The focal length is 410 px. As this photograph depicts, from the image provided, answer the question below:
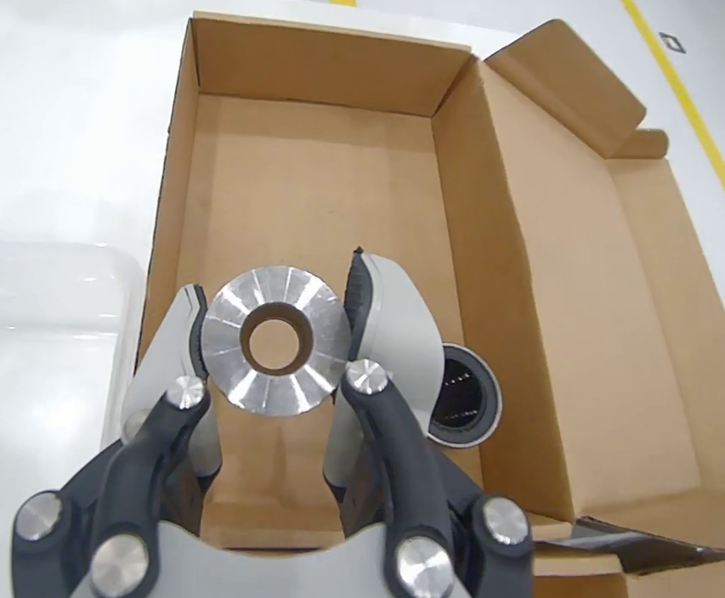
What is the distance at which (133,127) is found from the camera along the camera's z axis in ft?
0.952

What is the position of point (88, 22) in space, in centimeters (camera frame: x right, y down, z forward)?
(-24.1, -24.8, 31.2)

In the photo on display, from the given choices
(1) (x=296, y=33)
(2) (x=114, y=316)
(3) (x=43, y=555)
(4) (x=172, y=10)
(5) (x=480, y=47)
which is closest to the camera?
(3) (x=43, y=555)

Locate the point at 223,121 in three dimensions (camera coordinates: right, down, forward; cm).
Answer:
(-11.2, -14.3, 30.8)

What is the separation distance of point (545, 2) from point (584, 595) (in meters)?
2.139

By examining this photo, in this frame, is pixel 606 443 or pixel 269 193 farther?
pixel 269 193

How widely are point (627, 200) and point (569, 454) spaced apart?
30.4 centimetres

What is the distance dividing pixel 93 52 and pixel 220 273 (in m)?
0.238

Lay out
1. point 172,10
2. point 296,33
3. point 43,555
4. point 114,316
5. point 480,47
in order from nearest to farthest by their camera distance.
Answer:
point 43,555 < point 114,316 < point 296,33 < point 172,10 < point 480,47

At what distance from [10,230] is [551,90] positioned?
1.414 feet

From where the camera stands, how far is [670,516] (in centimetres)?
23.9

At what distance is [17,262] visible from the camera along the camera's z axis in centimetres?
15.4

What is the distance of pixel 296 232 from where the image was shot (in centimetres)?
29.3

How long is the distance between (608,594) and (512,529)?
0.645 feet

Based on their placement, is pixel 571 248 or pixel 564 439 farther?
pixel 571 248

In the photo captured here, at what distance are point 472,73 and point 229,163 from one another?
19.8 cm

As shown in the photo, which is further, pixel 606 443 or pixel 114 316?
pixel 606 443

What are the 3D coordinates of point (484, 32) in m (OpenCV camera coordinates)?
(0.129, -0.283, 0.440)

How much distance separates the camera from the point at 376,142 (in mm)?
341

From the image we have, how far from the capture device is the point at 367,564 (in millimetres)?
61

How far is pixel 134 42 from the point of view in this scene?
0.318 metres

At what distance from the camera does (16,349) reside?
0.708ft

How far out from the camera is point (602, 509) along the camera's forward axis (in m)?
0.224
